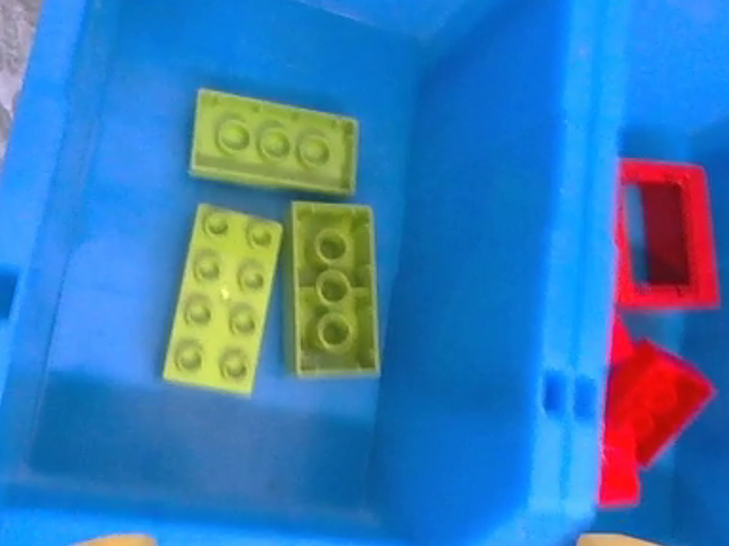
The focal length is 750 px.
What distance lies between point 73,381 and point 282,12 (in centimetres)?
16.9

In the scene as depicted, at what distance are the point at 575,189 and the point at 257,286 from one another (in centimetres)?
11.6

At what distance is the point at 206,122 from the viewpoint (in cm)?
28.1

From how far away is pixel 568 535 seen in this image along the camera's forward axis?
209mm

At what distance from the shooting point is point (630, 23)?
298mm

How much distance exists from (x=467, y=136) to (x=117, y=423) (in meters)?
0.162

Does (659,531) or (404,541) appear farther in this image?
(659,531)

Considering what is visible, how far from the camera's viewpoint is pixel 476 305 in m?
0.238

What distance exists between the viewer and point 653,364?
315mm

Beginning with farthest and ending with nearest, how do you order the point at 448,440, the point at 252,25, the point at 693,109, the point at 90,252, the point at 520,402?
the point at 693,109
the point at 252,25
the point at 90,252
the point at 448,440
the point at 520,402

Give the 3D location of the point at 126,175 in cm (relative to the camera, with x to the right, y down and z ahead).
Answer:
(-8.9, -3.6, 27.8)

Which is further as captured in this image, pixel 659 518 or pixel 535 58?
pixel 659 518

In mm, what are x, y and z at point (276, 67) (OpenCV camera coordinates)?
(-36, -84, 307)

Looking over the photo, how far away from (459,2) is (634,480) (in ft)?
0.658

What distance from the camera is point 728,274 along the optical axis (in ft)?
1.121

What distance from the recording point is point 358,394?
0.295 meters

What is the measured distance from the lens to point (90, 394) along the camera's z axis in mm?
261

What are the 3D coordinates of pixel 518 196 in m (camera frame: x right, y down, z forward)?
(0.047, -0.023, 0.230)

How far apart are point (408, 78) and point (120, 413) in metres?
0.182

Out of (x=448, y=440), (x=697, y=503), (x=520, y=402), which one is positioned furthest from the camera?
(x=697, y=503)

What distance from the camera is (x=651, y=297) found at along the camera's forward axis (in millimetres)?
319

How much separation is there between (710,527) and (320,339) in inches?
7.53
